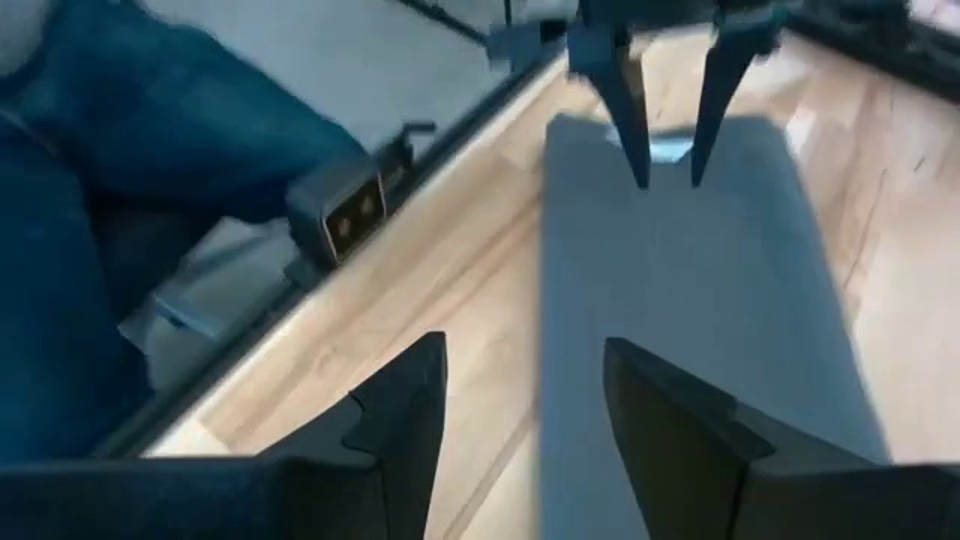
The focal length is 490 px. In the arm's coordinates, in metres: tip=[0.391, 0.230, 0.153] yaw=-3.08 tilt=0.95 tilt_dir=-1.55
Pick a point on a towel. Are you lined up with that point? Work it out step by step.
Towel: at (690, 302)
Spot straight below the gripper: (484, 486)
Offset right in the image ≈ 0.118 m
Offset up in the image ≈ 0.098 m
Image right, in the arm's axes = (cos(yaw), sin(yaw)) = (cos(-3.08), sin(-3.08)) = (-0.998, -0.062)
Image up, in the arm's axes = (-sin(yaw), cos(yaw)) = (0.062, -0.998)
Move = offset right × image right + offset up × image up = 0.118 × (-0.998, -0.062) + 0.098 × (0.062, -0.998) = (-0.112, -0.105) m
Target = tip + move = (0.391, 0.230) + (-0.112, -0.105) = (0.279, 0.125) m
Length of the move = √((-0.112)² + (-0.105)²) = 0.154 m
Lined up (within 0.02 m)? 0.154 ≥ 0.02, so no
